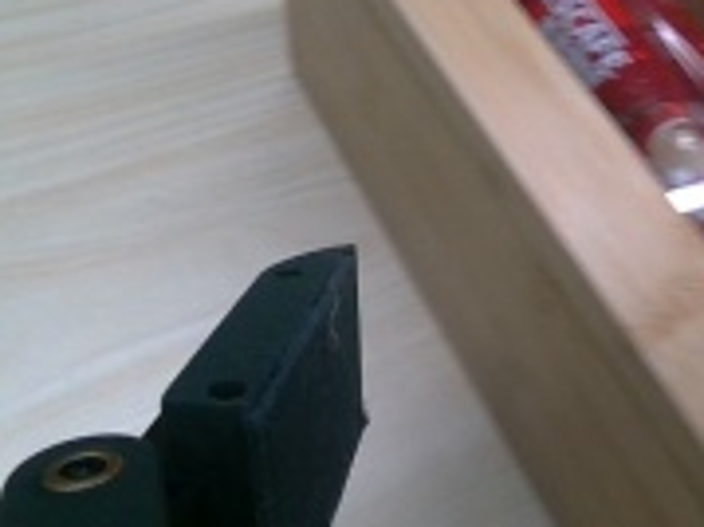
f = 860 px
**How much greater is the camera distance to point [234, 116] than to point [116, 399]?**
2.1 inches

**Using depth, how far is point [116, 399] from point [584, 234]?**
5.2 inches

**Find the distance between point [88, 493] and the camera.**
2.7 inches

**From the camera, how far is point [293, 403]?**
3.1 inches

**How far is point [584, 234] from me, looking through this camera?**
5.7 inches

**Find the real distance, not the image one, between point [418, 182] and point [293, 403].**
5.3 inches

